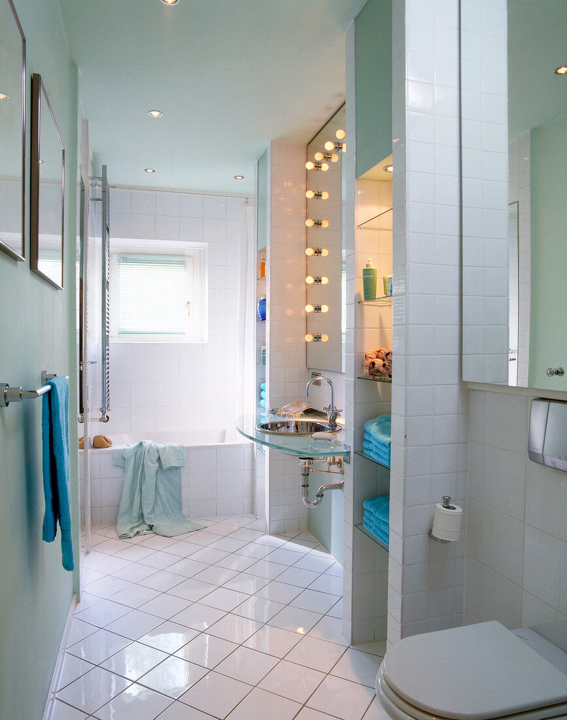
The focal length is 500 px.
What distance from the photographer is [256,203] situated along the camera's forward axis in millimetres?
3646

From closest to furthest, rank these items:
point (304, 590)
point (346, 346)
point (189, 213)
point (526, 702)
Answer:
point (526, 702), point (346, 346), point (304, 590), point (189, 213)

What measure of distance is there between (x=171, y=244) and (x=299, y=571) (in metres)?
2.87

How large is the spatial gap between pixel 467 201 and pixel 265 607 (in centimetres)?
199

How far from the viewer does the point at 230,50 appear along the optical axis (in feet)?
7.30

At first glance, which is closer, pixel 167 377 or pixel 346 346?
pixel 346 346

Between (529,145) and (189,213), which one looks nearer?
(529,145)

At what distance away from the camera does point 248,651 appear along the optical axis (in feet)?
6.74

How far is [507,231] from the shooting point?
1.51 m

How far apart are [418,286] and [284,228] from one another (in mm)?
1776

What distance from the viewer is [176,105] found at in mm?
2725

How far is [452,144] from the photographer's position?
1.65m

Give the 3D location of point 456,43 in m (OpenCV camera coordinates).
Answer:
(0.57, -1.04, 1.65)

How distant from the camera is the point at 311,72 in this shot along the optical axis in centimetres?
240

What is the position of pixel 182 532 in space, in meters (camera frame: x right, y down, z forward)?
(-0.68, 1.15, 3.35)

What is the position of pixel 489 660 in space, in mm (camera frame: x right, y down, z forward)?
(478, 696, 1165)

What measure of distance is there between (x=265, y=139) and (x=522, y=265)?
2.21 metres

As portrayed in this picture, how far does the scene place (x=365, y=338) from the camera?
209 centimetres

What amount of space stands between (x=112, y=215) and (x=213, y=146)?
1.28 metres

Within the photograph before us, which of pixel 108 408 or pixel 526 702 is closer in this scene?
pixel 526 702

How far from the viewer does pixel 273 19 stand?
79.4 inches

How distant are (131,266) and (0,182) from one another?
340 centimetres

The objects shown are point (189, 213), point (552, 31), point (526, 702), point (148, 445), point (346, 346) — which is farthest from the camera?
point (189, 213)
